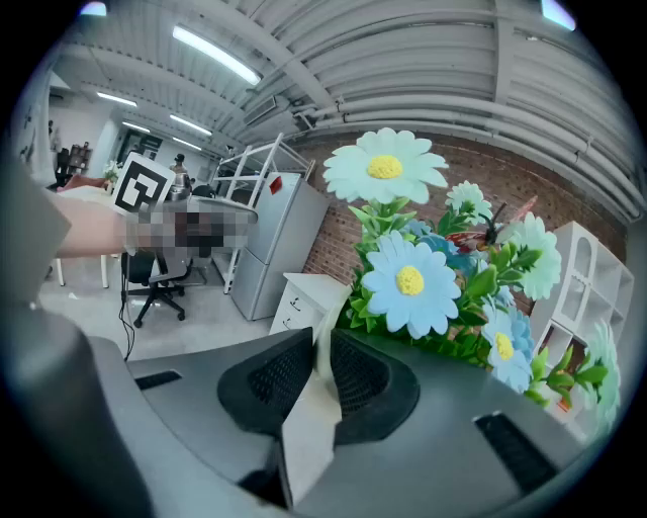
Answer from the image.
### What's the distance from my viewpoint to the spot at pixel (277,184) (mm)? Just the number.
1275

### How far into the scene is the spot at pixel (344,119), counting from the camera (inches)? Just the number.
55.1

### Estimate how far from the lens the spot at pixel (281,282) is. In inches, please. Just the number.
60.8

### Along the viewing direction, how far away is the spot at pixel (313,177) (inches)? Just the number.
74.3

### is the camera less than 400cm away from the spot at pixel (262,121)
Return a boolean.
True

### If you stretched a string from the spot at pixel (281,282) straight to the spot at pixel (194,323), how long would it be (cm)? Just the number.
92.8

